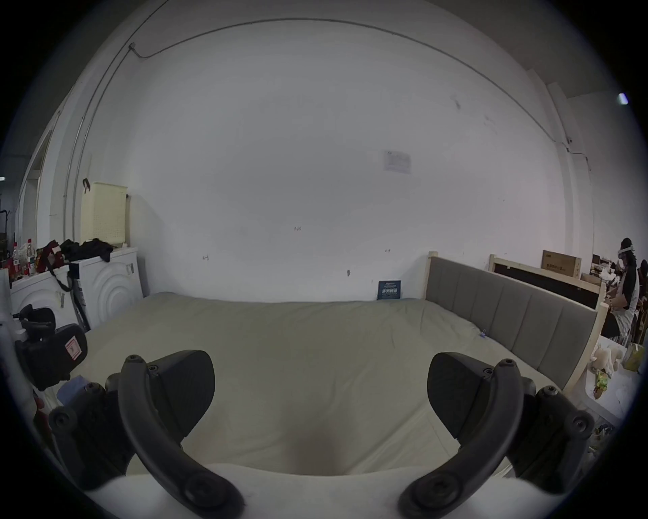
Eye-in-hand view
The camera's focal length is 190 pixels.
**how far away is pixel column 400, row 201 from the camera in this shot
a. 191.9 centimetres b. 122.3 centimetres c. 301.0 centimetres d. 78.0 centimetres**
b

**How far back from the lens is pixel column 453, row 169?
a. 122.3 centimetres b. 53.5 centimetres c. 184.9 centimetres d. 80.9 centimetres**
a

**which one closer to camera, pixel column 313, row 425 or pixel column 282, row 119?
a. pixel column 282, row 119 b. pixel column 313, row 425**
b

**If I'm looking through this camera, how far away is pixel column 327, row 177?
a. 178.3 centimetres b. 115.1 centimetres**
b

